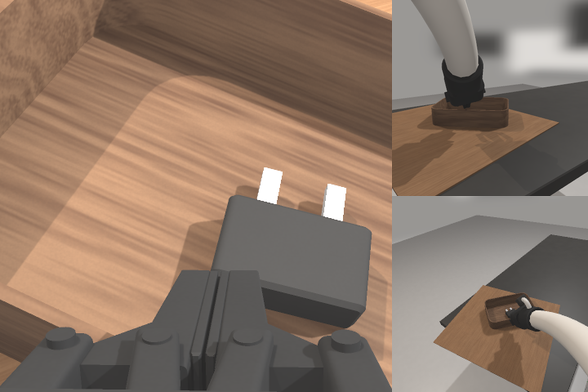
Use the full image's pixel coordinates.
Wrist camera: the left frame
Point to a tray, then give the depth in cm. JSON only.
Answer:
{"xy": [189, 119], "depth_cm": 21.7}

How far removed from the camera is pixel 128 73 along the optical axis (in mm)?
227

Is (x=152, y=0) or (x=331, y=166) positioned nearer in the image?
(x=331, y=166)

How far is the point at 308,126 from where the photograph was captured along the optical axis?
22.0cm

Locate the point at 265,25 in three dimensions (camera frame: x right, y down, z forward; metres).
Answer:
(0.026, -0.063, 0.217)

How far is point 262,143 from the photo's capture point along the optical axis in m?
0.21

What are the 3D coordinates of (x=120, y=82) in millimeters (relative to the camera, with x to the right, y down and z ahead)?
(-28, -42, 223)

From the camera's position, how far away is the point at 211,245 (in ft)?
0.62

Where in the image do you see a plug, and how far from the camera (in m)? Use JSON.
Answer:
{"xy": [298, 253], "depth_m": 0.171}

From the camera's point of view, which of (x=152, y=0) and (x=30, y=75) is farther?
(x=152, y=0)

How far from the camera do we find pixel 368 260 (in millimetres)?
172

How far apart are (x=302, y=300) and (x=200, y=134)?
7.6 cm

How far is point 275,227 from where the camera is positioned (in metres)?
0.17

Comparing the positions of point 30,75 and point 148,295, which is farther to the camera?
point 30,75

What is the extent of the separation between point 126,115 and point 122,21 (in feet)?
0.16

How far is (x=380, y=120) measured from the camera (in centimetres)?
22.6

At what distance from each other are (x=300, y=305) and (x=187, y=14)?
0.406 ft

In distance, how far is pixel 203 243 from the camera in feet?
0.62

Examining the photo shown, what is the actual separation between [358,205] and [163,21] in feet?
0.35
